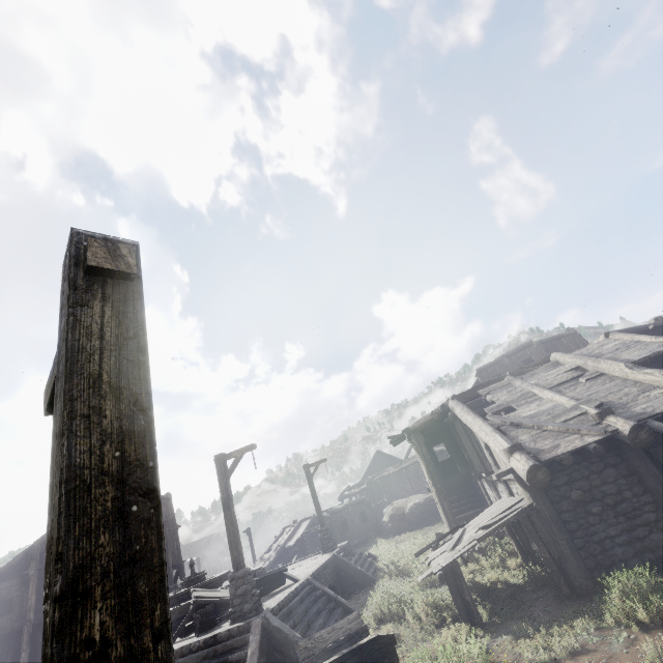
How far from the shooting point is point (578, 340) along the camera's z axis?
23.4 metres

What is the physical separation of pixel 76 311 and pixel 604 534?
36.0 feet

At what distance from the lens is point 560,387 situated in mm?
11516

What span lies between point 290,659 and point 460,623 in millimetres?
4337

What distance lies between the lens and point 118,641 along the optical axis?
91 cm

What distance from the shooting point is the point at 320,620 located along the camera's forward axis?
10062 mm

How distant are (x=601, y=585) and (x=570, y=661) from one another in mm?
2823

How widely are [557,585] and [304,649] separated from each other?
6.14m

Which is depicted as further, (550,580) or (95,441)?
(550,580)

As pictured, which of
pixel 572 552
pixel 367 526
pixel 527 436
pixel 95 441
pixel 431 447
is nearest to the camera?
pixel 95 441

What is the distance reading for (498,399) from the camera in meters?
12.7

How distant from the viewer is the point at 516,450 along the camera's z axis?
884 centimetres

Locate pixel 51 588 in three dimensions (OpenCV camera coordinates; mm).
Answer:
(-800, 735, 946)

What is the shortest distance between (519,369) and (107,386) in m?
15.7

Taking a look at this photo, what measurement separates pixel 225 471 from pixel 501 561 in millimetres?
9684

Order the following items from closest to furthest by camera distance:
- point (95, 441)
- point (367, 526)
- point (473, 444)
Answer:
point (95, 441)
point (473, 444)
point (367, 526)

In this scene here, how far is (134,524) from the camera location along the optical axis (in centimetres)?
108

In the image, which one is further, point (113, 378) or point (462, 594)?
point (462, 594)

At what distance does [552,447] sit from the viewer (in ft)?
28.2

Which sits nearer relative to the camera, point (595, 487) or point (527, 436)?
point (595, 487)

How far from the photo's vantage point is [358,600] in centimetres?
1341

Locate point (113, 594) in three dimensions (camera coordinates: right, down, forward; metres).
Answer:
(-0.63, 0.76, 0.96)

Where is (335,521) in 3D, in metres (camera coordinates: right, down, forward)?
(0.32, 16.99, 29.62)
